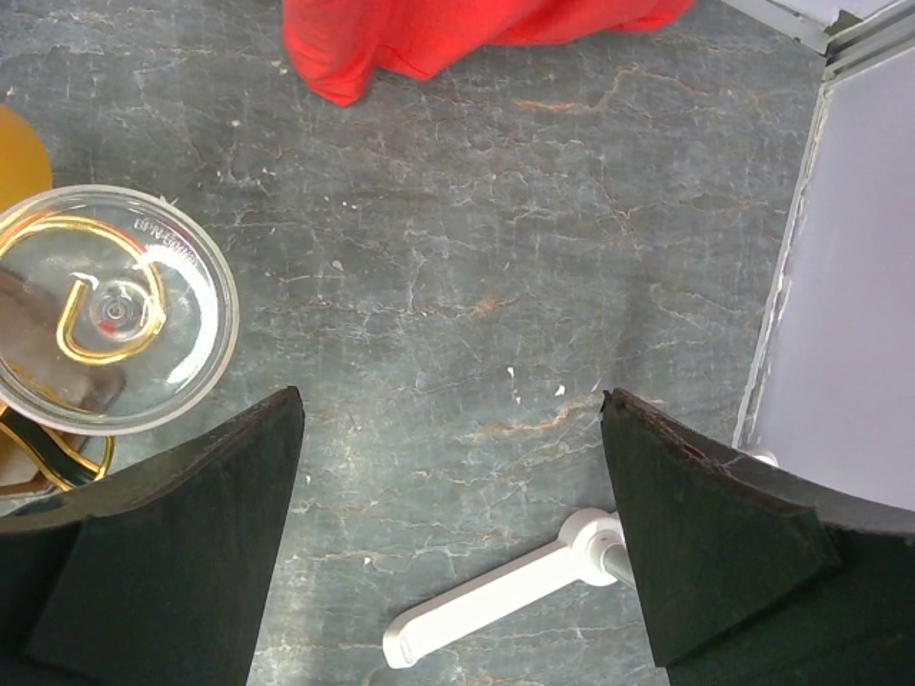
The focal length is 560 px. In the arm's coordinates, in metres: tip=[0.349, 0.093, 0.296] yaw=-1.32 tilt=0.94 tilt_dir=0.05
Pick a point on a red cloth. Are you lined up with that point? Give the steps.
Red cloth: at (338, 39)
Spot straight below the gripper: (354, 376)
Offset right in the image: about -0.021 m
Offset up in the image: about 0.200 m
Image right, in the arm's axes = (cos(yaw), sin(yaw)) = (cos(-1.32), sin(-1.32)) = (0.248, -0.969)
Image up, in the arm's axes = (-sin(yaw), cos(yaw)) = (0.969, 0.248)
Move = offset right * image right + offset up * image up = -0.021 * (0.248, -0.969) + 0.200 * (0.969, 0.248) = (0.189, 0.070) m
Target = tip + move = (0.349, 0.093) + (0.189, 0.070) = (0.538, 0.163) m
Distance to move = sqrt(0.189^2 + 0.070^2) = 0.202 m
Lined up (within 0.02 m)? 0.202 >= 0.02, so no
